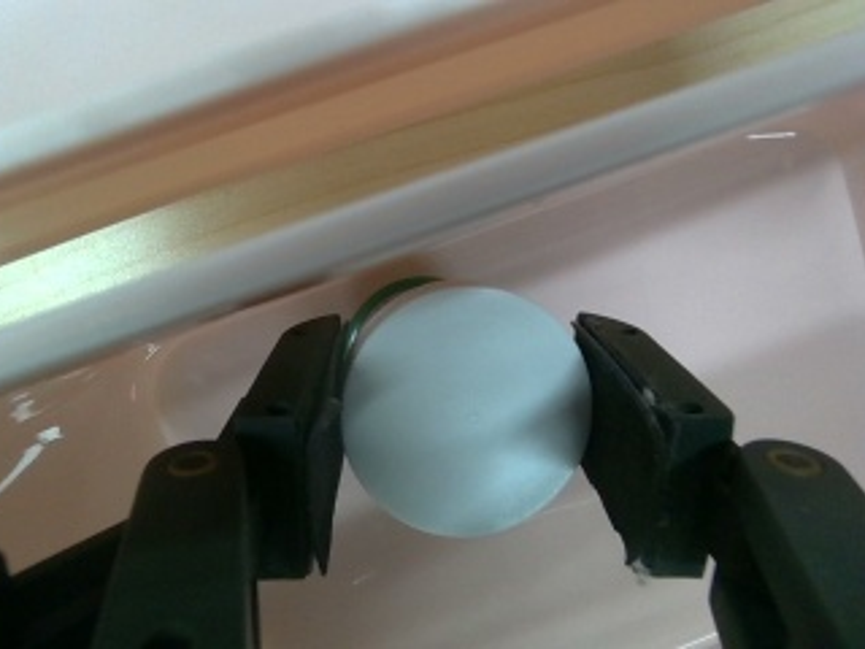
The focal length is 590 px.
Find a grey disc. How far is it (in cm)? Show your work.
Pixel: (466, 412)
Opposite edges: (466, 287), (466, 536)
Size in the image = 536 − 287 = 249 px
Real size ≈ 4.0 cm
Depth = focal length × real size / size in the image = 590 × 4.0 / 249 = 9.5 cm
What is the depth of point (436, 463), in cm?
9.1
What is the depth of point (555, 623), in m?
0.175
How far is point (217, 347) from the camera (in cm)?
15.5
